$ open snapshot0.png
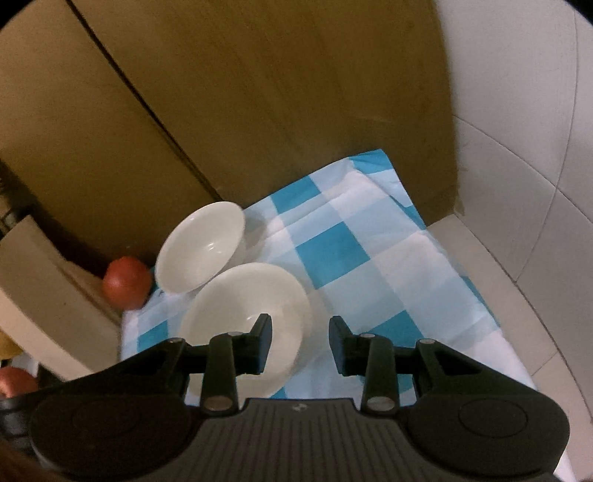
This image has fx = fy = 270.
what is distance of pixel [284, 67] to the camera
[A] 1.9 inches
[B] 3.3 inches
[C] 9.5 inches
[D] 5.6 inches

[C] 9.5 inches

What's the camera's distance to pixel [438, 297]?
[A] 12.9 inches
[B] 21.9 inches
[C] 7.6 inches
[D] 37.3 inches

[C] 7.6 inches

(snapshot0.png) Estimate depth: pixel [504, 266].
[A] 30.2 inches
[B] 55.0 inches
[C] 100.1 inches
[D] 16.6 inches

[D] 16.6 inches

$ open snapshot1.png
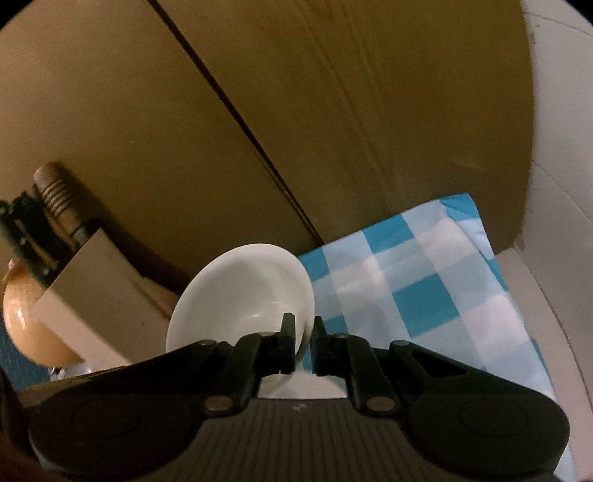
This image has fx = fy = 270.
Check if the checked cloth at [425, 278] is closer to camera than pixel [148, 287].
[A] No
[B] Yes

[B] Yes

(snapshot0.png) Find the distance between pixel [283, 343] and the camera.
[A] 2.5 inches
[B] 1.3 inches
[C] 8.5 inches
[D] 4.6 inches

[C] 8.5 inches

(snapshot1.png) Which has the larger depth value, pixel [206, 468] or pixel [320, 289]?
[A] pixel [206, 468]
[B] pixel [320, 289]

[B] pixel [320, 289]

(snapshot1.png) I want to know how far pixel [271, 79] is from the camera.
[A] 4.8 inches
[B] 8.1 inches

[B] 8.1 inches

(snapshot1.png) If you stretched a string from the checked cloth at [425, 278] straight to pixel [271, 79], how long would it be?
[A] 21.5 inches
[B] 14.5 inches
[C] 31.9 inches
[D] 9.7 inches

[D] 9.7 inches

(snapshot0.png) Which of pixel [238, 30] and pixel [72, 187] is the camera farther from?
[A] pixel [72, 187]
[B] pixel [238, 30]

[A] pixel [72, 187]

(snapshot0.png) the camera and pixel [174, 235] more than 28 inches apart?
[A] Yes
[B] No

[B] No

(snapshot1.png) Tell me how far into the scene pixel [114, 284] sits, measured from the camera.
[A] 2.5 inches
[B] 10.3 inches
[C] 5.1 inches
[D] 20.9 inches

[B] 10.3 inches

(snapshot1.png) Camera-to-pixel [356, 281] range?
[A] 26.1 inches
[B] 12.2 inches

[B] 12.2 inches

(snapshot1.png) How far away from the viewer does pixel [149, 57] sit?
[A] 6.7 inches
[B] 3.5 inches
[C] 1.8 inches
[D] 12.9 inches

[A] 6.7 inches

